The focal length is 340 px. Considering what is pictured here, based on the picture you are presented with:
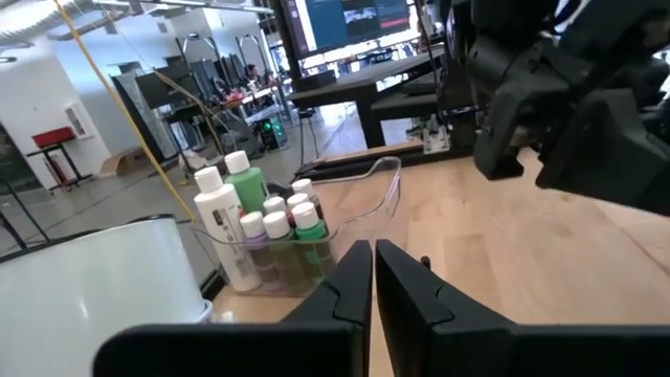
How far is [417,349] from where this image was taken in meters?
0.064

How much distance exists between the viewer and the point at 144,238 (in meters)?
0.189

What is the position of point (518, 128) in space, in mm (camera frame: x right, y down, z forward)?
(93, -33, 173)

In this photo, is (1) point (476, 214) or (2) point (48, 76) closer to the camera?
(1) point (476, 214)

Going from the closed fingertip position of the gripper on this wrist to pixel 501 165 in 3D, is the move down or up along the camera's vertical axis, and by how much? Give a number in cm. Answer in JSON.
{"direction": "up", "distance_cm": 3.3}

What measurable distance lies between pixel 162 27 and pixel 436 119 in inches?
200.84

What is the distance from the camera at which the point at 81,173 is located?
5.130m

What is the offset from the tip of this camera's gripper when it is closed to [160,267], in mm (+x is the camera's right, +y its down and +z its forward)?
(-111, 24, 83)

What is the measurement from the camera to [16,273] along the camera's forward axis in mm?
157

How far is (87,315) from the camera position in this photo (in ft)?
0.541

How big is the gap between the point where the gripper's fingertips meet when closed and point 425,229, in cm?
38.2

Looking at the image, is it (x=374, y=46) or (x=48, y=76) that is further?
(x=48, y=76)

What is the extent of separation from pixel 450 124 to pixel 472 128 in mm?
44

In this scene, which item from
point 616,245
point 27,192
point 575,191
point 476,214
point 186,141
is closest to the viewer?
point 575,191

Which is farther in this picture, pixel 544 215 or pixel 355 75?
pixel 355 75

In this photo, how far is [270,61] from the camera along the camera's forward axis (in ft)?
15.955

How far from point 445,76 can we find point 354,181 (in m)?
0.268

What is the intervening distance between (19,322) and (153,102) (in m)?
4.397

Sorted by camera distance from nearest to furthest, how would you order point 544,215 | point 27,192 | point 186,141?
point 544,215, point 186,141, point 27,192

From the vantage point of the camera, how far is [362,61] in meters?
1.354

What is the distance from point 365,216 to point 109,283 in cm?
23.1

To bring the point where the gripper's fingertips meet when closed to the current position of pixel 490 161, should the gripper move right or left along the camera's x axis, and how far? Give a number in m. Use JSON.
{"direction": "right", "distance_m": 0.075}

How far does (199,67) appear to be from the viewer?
4.498 meters

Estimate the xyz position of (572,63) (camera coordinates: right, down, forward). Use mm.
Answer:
(127, -70, 182)

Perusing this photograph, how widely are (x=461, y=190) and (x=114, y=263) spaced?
0.495m

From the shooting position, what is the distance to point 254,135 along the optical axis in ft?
15.595

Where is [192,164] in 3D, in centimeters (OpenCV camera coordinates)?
(-191.3, -35.3, 444.2)
